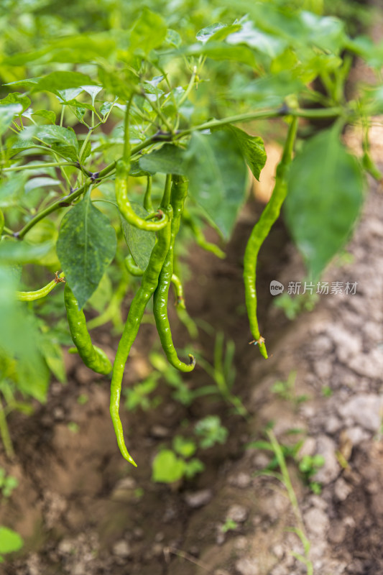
### Pick the farther one: the curved green pepper at (84, 336) or the spot at (231, 158).
The curved green pepper at (84, 336)

### Estimate the real-world distance between the green chili pepper at (134, 326) and the curved green pepper at (84, 336).
31 millimeters

### Give me the range from the camera to the green chili pepper at (134, 326).
410 millimeters

